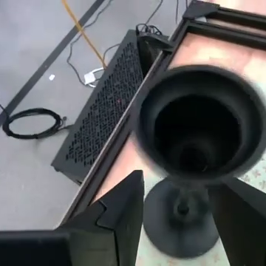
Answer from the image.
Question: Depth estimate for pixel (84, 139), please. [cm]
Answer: 74.3 centimetres or so.

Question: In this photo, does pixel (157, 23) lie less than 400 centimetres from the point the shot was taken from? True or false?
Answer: True.

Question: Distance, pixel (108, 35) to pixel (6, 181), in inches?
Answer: roughly 46.6 inches

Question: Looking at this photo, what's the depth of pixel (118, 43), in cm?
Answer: Approximately 172.1 centimetres.

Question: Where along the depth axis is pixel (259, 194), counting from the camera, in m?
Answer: Roughly 0.074 metres.

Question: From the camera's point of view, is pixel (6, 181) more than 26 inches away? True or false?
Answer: True.

